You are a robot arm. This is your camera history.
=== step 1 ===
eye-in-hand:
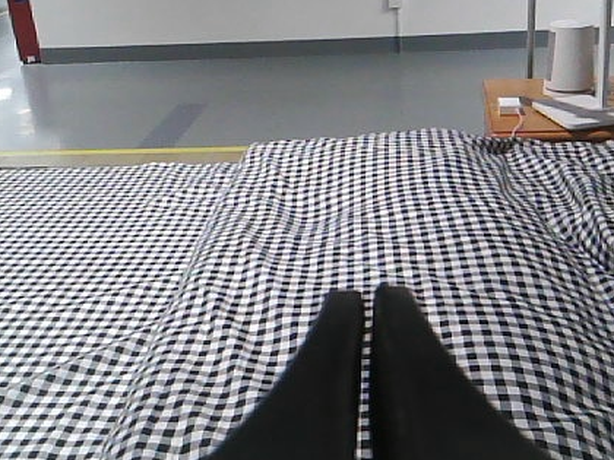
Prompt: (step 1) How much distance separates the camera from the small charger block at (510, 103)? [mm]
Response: 1747

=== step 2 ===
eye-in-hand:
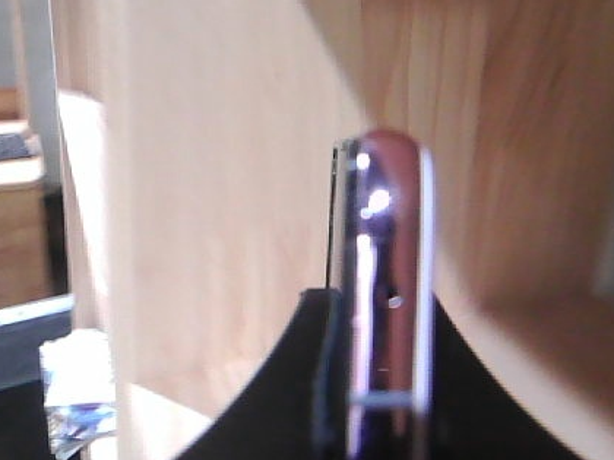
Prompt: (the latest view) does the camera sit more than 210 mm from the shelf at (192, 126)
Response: yes

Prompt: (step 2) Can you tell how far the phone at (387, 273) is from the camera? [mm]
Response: 93

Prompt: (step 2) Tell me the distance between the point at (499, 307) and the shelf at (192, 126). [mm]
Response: 207

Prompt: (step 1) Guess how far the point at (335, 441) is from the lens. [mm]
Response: 76

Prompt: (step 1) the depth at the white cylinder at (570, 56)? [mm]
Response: 1768

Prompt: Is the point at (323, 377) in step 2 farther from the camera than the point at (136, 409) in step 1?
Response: no

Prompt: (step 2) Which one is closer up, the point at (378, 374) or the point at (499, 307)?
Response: point at (378, 374)

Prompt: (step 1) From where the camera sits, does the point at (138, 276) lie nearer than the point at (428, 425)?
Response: no

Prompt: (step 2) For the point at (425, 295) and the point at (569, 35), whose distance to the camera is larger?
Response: point at (569, 35)

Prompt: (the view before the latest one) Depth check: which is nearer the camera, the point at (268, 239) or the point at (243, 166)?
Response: point at (268, 239)

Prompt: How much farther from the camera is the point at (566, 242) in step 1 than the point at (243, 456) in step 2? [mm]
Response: 960

